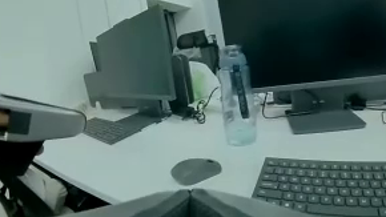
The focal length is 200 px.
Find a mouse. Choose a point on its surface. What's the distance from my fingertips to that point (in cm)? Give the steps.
Where the fingertips would meet: pixel (180, 188), depth ≈ 10.7 cm
Mouse: pixel (196, 172), depth ≈ 41.5 cm
Forward = object depth - fingertip depth = 41.5 - 10.7 = 30.8 cm
Right of the fingertips ≈ 1.4 cm
Down from the fingertips ≈ 11.7 cm
Distance = sqrt(forward^2 + right^2 + down^2) = sqrt(30.8^2 + 1.4^2 + 11.7^2) = 33.0 cm
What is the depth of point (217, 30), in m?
3.078
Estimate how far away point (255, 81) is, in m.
0.570
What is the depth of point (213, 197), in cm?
9.4
